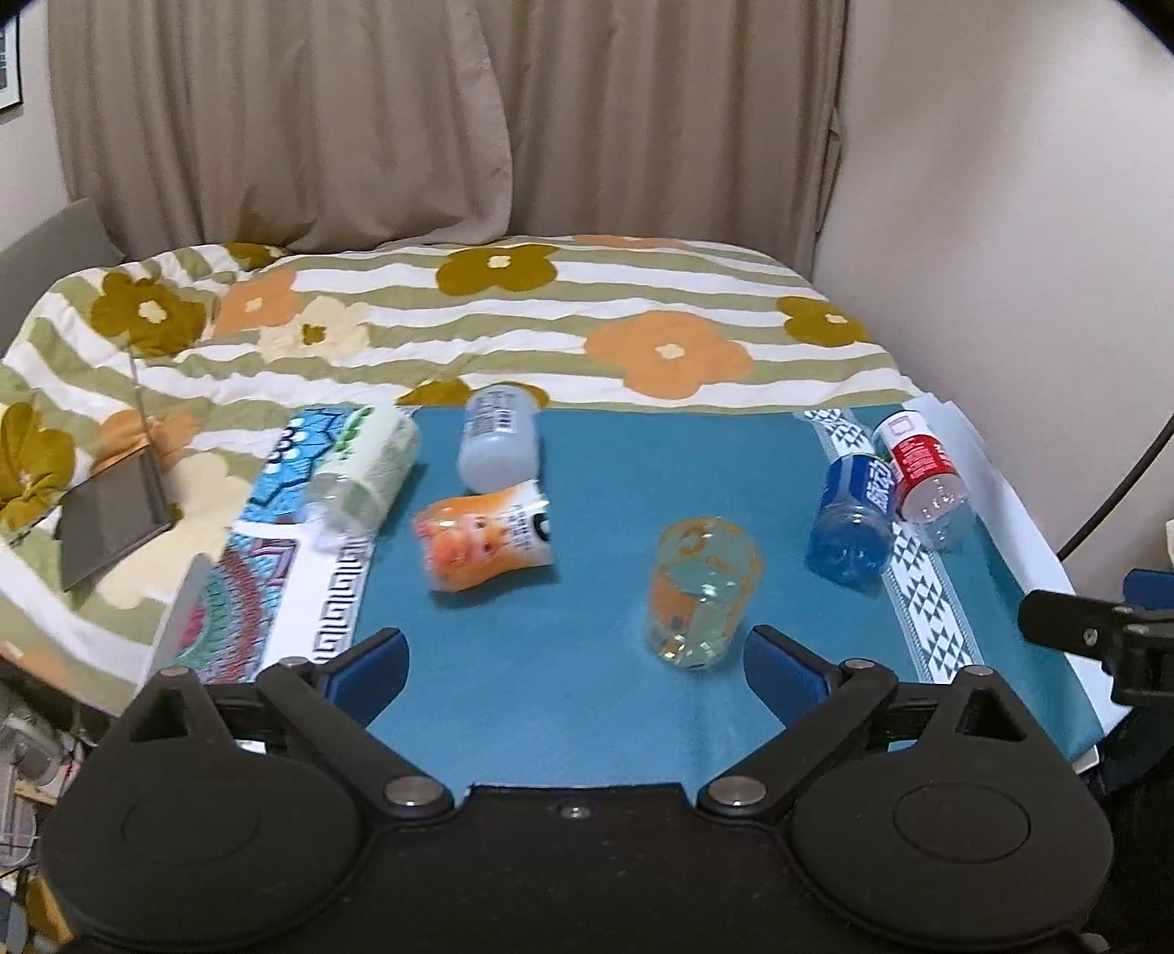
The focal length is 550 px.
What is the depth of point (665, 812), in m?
0.058
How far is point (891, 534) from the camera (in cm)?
34.3
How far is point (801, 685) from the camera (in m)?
0.112
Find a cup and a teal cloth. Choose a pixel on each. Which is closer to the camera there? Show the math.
Cup: at (706, 571), depth ≈ 28.5 cm
Teal cloth: at (536, 680), depth ≈ 32.7 cm
Comparison: 28.5 < 32.7
Closer to the camera: cup
